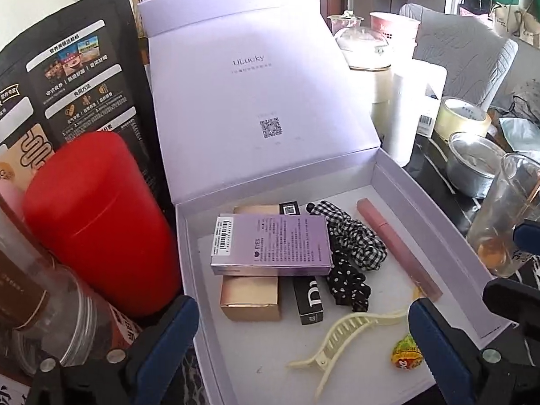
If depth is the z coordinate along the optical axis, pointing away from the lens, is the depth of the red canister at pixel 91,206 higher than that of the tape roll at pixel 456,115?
no
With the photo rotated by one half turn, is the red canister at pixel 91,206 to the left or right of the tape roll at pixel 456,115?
right
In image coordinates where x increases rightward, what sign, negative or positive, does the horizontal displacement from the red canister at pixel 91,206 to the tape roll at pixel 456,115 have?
positive
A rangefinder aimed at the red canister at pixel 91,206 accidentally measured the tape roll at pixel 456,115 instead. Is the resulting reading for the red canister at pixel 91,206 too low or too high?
too high
